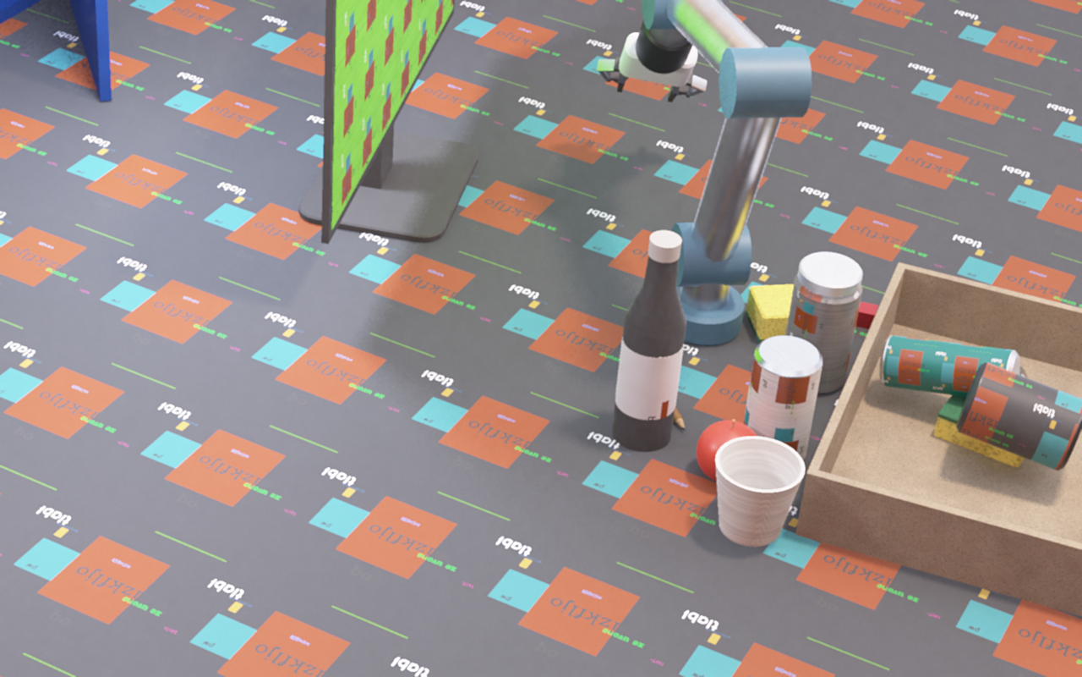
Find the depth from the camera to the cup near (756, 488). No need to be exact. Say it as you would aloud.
Two hundred nine centimetres.
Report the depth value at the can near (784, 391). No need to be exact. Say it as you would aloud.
Two hundred ten centimetres.
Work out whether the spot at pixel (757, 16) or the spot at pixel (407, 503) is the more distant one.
The spot at pixel (757, 16).
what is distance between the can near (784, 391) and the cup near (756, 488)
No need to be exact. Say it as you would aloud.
Ten centimetres.
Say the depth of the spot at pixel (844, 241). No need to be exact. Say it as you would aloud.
Two hundred fifty-two centimetres.
